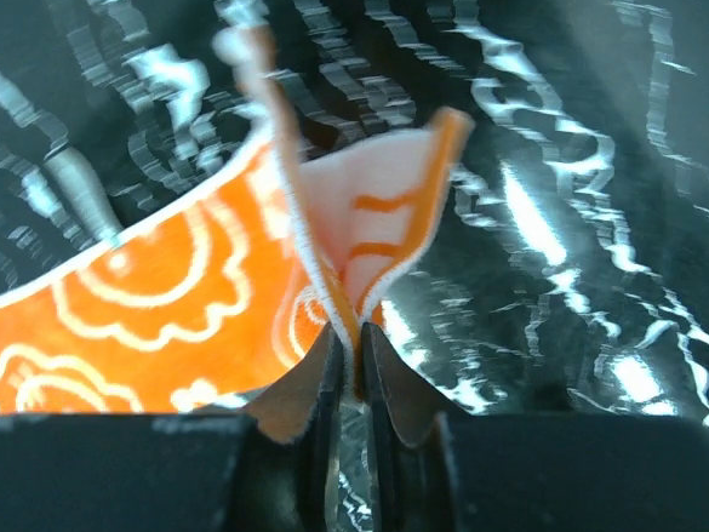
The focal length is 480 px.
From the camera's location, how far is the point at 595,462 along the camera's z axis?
3.2cm

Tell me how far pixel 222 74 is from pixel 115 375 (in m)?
0.232

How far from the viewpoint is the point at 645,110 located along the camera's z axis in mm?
217

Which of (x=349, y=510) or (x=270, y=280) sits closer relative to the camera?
(x=270, y=280)

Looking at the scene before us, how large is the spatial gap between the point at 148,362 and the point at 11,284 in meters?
0.113

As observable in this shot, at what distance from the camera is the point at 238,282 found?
29.4cm

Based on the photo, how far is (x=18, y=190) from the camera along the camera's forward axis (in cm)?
30.0

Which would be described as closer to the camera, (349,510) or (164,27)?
(164,27)

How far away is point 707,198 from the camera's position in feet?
0.747

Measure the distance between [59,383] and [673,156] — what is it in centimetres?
42.8

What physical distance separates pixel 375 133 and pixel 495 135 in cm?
6.0

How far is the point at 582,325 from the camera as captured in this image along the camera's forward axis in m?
0.269

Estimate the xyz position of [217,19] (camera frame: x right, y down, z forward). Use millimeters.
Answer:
(-68, -122, 235)

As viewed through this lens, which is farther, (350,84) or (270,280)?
(270,280)

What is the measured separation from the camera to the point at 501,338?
28.2cm

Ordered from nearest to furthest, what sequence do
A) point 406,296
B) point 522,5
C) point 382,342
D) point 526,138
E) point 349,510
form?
point 382,342 → point 522,5 → point 526,138 → point 406,296 → point 349,510

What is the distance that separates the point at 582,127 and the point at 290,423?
0.697ft

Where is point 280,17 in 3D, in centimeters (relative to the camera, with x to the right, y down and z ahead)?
(-3.6, -12.0, 22.9)

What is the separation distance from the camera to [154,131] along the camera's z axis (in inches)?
10.48

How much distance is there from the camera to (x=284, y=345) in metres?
0.310

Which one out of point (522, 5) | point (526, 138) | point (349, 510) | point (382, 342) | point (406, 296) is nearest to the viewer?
point (382, 342)

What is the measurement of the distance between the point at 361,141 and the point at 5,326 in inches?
11.94

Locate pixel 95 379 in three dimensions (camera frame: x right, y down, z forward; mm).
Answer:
(-194, 85, 352)
